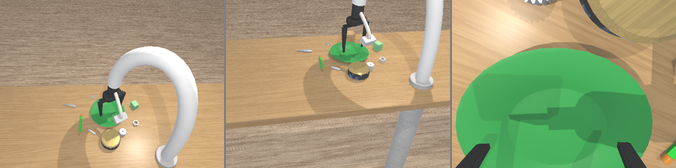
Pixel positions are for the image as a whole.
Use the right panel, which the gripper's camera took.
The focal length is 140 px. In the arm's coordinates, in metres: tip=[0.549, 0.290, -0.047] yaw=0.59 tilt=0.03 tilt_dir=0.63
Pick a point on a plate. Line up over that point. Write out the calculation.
Plate: at (553, 120)
Spot straight below the gripper: (555, 114)
Offset right in the image: about -0.002 m
Offset up in the image: about -0.007 m
Image right, in the arm's axes = (cos(yaw), sin(yaw)) = (cos(0.59), sin(0.59)) = (0.831, 0.556)
Image up, in the arm's axes = (-sin(yaw), cos(yaw)) = (-0.556, 0.831)
Move = offset right * image right + offset up * image up = -0.002 * (0.831, 0.556) + (-0.007) * (-0.556, 0.831) = (0.002, -0.007) m
Target = tip + move = (0.549, 0.290) + (0.002, -0.007) = (0.551, 0.283) m
Length of the move = sqrt(0.002^2 + (-0.007)^2) = 0.007 m
Lined up before the move (within 0.02 m)? 0.007 < 0.02, so yes
